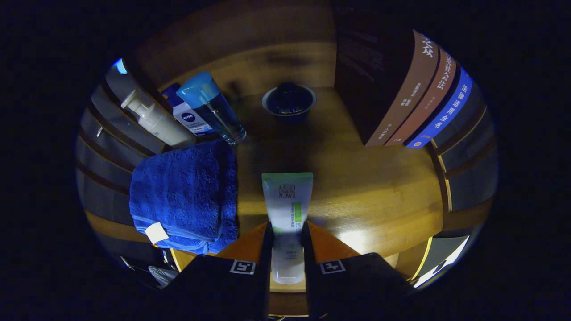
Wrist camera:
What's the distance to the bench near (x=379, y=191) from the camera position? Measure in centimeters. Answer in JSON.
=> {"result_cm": 16.6}
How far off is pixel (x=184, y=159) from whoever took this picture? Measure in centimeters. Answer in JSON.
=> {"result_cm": 14.9}
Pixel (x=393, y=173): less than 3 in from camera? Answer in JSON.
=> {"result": false}
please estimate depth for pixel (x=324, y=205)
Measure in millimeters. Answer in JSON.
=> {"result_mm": 171}
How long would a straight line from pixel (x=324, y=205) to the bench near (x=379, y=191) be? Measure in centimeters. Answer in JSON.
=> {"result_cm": 7.9}
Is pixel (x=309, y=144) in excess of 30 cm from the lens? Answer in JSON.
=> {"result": false}
